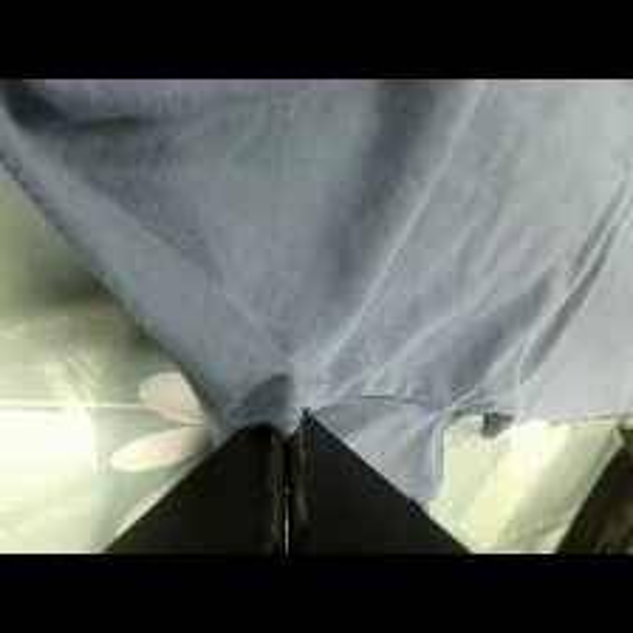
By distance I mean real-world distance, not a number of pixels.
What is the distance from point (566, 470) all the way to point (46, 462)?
0.501 meters

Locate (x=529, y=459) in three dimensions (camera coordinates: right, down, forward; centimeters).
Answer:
(16.4, 9.2, 47.4)

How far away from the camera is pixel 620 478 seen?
28.29 inches

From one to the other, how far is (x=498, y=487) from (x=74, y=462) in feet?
1.142

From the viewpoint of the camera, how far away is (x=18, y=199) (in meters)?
0.130

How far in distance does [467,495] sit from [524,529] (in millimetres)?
181

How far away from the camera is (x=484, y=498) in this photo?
44.3cm

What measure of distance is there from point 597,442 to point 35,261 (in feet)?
1.872

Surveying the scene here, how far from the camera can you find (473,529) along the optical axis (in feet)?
1.510

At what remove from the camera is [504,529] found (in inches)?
20.45

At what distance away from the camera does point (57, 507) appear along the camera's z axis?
0.583ft

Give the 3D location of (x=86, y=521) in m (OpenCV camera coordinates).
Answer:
(-0.058, 0.054, 0.188)

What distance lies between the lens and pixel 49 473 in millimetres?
170

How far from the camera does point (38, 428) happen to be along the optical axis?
161 millimetres

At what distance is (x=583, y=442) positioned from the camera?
563 mm

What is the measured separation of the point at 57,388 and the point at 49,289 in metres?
0.027

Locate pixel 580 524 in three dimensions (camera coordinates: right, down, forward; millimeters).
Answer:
(302, 208, 717)

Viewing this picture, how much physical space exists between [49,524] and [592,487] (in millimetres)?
633
